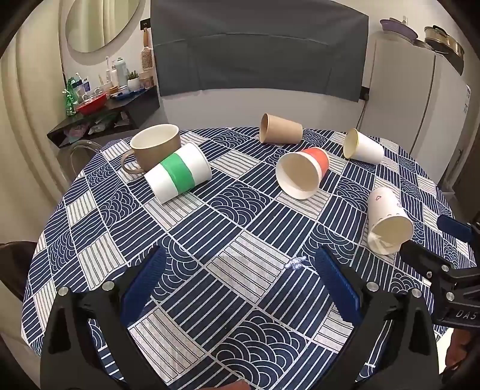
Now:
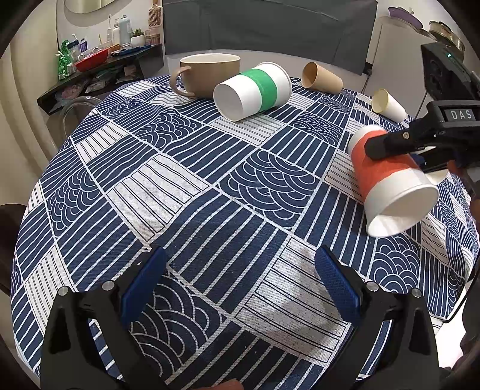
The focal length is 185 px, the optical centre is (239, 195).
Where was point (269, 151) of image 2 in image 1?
[173, 236]
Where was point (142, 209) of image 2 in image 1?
[92, 270]
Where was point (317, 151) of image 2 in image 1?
[217, 235]
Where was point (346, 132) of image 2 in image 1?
[274, 202]
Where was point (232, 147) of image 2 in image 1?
[150, 231]
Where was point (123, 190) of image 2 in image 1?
[85, 255]
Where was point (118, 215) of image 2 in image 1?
[82, 270]
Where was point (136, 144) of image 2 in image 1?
[97, 219]
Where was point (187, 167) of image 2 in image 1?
[117, 246]
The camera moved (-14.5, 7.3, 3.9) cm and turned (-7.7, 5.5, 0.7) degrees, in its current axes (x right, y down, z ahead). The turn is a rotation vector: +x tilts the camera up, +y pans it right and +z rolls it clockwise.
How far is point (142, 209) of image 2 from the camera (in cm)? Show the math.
Match in image 1: (92, 270)
Lens distortion: too large to triangulate
Depth by eye ~ 13.6 cm
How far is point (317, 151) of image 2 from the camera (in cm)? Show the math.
Match in image 1: (217, 235)
Lens distortion: too large to triangulate
Depth by eye ~ 20.2 cm
